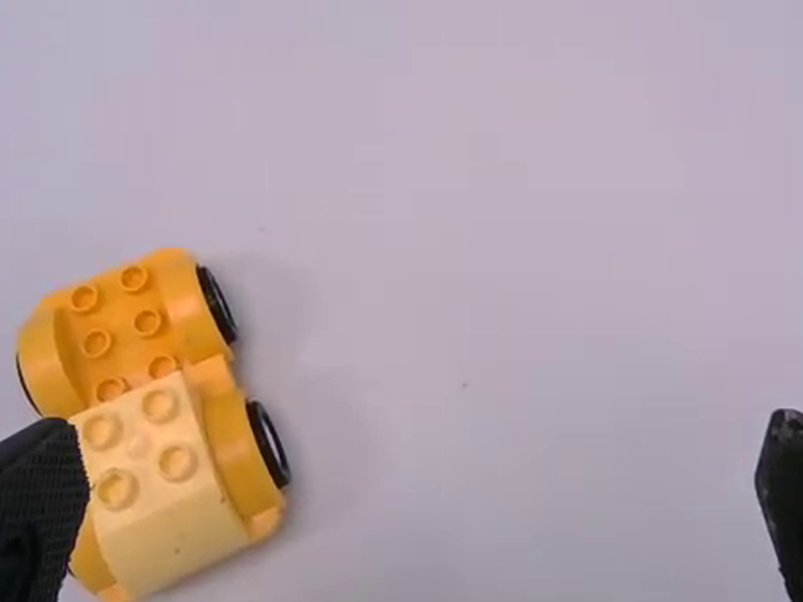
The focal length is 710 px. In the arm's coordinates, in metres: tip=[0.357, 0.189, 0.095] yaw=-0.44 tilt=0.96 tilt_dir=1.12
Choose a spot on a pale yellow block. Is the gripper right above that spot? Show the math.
Pale yellow block: at (165, 477)
Spot straight below the gripper: (413, 529)
Offset right in the picture ≈ -0.062 m
Offset up in the picture ≈ 0.010 m
Picture right, in the arm's axes = (cos(yaw), sin(yaw)) = (cos(-0.44), sin(-0.44)) = (0.905, -0.426)
Picture up, in the arm's axes = (-sin(yaw), cos(yaw)) = (0.426, 0.905)
Move = offset right × picture right + offset up × picture up = -0.062 × (0.905, -0.426) + 0.010 × (0.426, 0.905) = (-0.052, 0.035) m
New position = tip + move = (0.357, 0.189) + (-0.052, 0.035) = (0.305, 0.224) m
Length of the move = √((-0.052)² + 0.035²) = 0.063 m
Lined up (within 0.02 m)? 0.063 ≥ 0.02, so no
